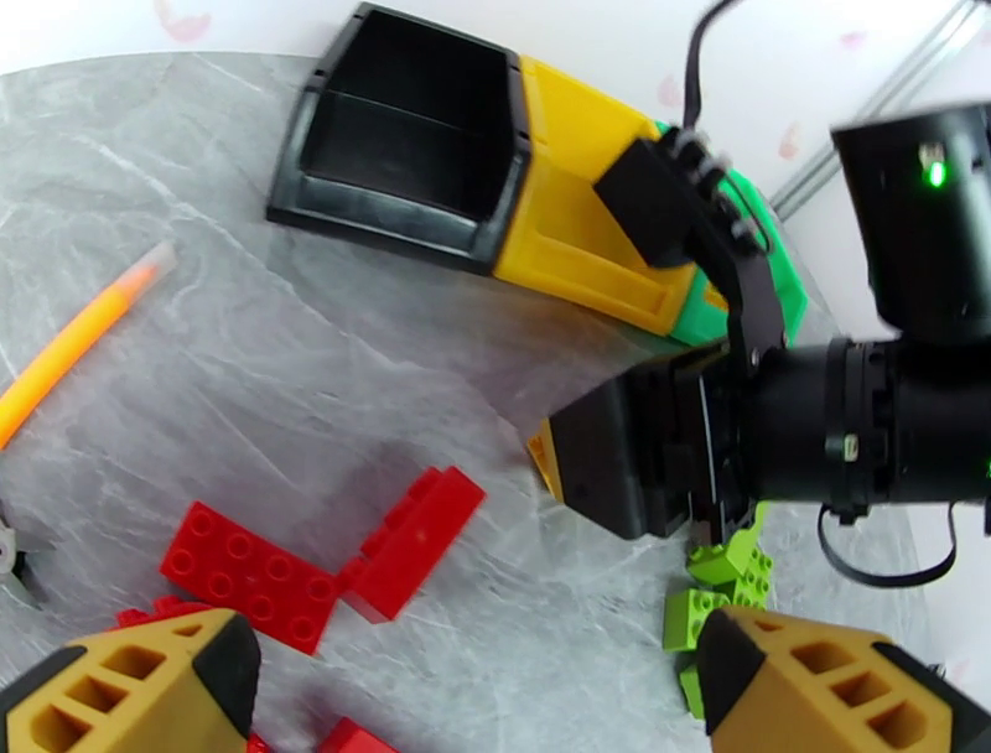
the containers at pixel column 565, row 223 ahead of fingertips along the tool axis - 31 centimetres
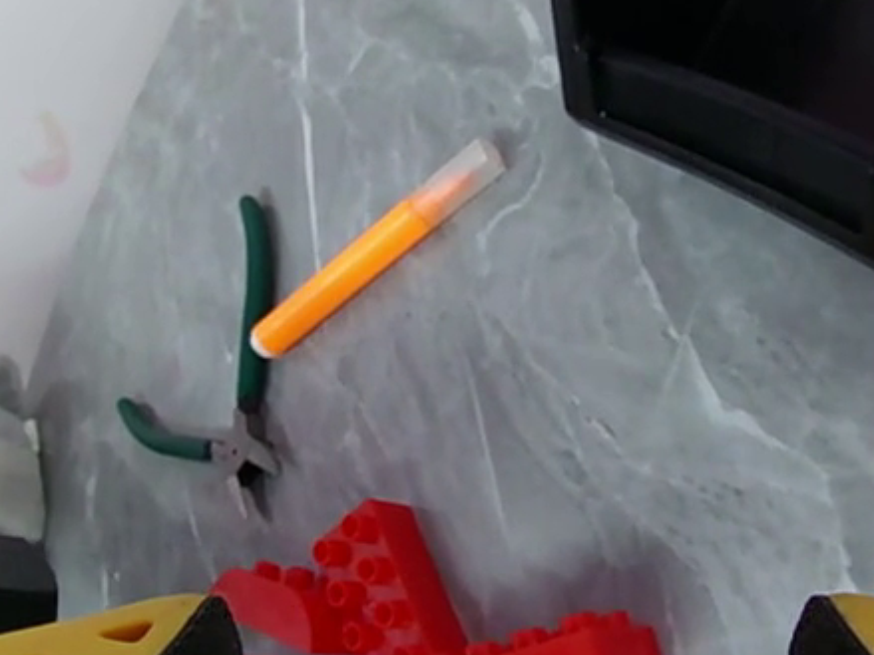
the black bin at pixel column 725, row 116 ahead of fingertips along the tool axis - 13 centimetres
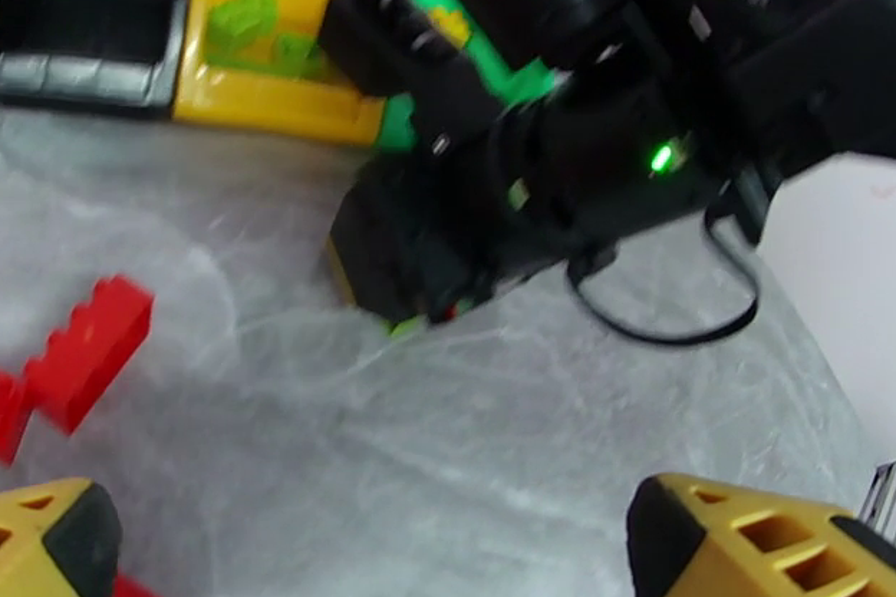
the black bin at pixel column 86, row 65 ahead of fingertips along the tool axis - 24 centimetres
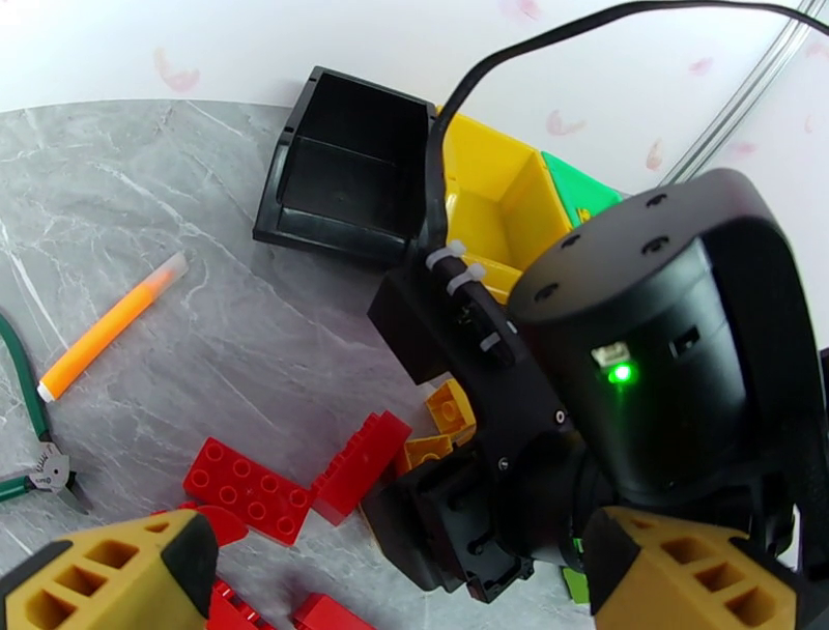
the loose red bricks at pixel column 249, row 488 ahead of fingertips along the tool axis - 8 centimetres
